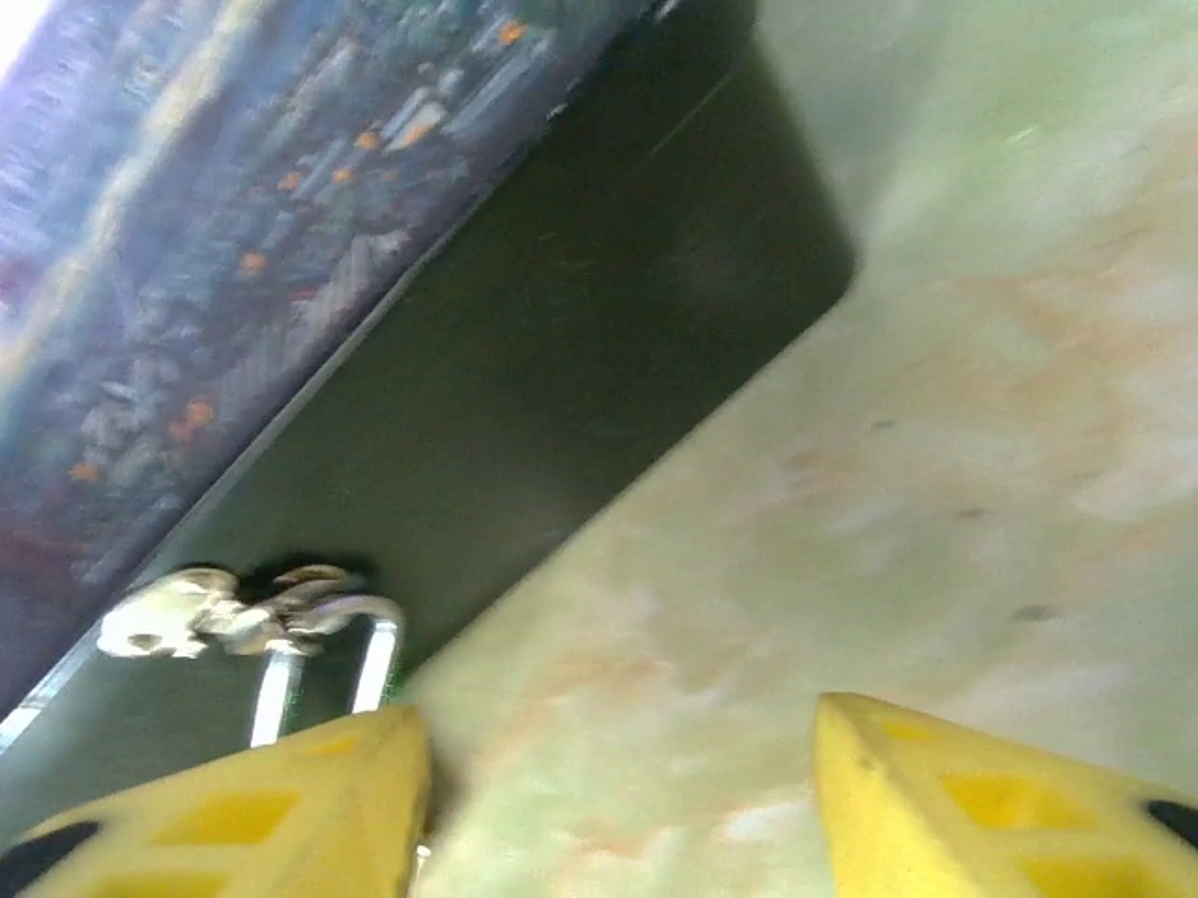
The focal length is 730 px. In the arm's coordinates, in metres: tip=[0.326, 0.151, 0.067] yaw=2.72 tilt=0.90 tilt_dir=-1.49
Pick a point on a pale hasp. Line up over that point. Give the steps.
Pale hasp: pixel (186, 614)
Spot straight below the gripper: (771, 719)
Offset right in the picture ≈ -0.061 m
Offset up in the picture ≈ 0.017 m
Picture right, in the arm's axes = (cos(yaw), sin(yaw)) = (cos(2.72), sin(2.72)) = (-0.912, 0.409)
Picture up, in the arm's axes = (-sin(yaw), cos(yaw)) = (-0.409, -0.912)
Move = offset right × picture right + offset up × picture up = -0.061 × (-0.912, 0.409) + 0.017 × (-0.409, -0.912) = (0.049, -0.040) m
New position = tip + move = (0.326, 0.151) + (0.049, -0.040) = (0.375, 0.111) m
Length of the move = √(0.049² + (-0.040)²) = 0.063 m
Lined up to begin with (within 0.02 m)? 0.063 ≥ 0.02, so no
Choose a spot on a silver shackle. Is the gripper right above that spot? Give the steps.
Silver shackle: pixel (382, 661)
Spot straight below the gripper: (771, 719)
Offset right in the picture ≈ -0.067 m
Offset up in the picture ≈ 0.012 m
Picture right, in the arm's axes = (cos(yaw), sin(yaw)) = (cos(2.72), sin(2.72)) = (-0.912, 0.409)
Picture up, in the arm's axes = (-sin(yaw), cos(yaw)) = (-0.409, -0.912)
Move = offset right × picture right + offset up × picture up = -0.067 × (-0.912, 0.409) + 0.012 × (-0.409, -0.912) = (0.056, -0.038) m
New position = tip + move = (0.326, 0.151) + (0.056, -0.038) = (0.382, 0.113) m
Length of the move = √(0.056² + (-0.038)²) = 0.068 m
Lined up (within 0.02 m)? 0.068 ≥ 0.02, so no
